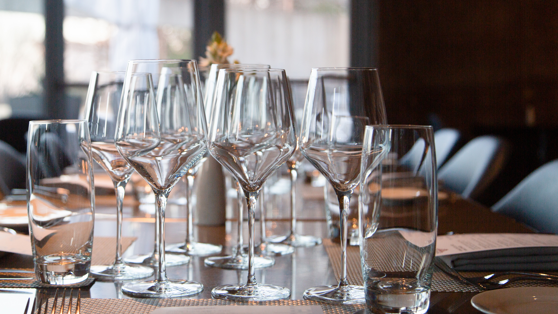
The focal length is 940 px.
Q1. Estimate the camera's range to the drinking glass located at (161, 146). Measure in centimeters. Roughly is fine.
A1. The depth is 86 cm.

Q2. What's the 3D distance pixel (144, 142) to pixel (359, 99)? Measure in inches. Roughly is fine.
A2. Approximately 8 in.

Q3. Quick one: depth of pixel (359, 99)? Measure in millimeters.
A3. Close to 873 mm.

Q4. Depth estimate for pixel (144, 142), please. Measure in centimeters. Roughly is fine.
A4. The camera is 86 cm from pixel (144, 142).

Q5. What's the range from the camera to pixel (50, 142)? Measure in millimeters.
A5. 873 mm.

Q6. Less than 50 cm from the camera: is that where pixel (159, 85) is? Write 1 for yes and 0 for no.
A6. 0

